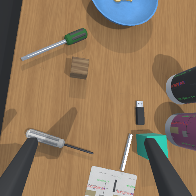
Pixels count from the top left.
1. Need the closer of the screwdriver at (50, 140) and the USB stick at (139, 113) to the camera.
the screwdriver
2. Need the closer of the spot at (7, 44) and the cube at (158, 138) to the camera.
the cube at (158, 138)
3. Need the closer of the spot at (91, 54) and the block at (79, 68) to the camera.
the block at (79, 68)
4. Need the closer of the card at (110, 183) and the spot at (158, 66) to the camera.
the card at (110, 183)
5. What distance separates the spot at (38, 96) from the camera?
240 mm
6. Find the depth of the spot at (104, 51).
278 mm
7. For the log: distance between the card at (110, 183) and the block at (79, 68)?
205 mm
